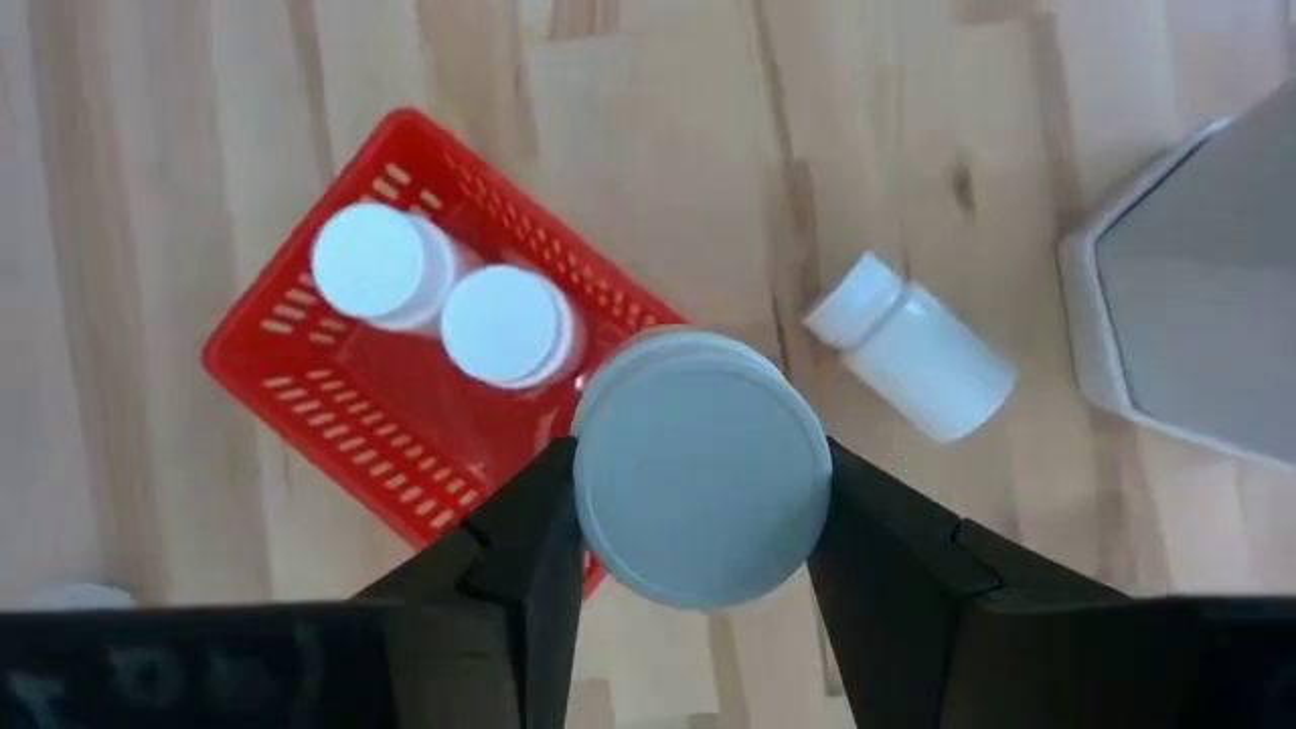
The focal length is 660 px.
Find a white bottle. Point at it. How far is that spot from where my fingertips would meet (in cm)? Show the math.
Where the fingertips would meet: at (708, 473), depth: about 10.9 cm
White bottle: at (912, 351), depth: about 23.1 cm
Forward = object depth - fingertip depth = 23.1 - 10.9 = 12.2 cm
Right of the fingertips: about 8.4 cm
Down from the fingertips: about -2.2 cm
Straight-line distance = sqrt(forward^2 + right^2 + down^2) = sqrt(12.2^2 + 8.4^2 + (-2.2)^2) = 15.0 cm
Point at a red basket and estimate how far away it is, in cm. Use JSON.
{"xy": [420, 436], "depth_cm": 26.9}
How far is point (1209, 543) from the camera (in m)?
0.263
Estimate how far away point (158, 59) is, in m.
0.279
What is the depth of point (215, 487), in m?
0.274
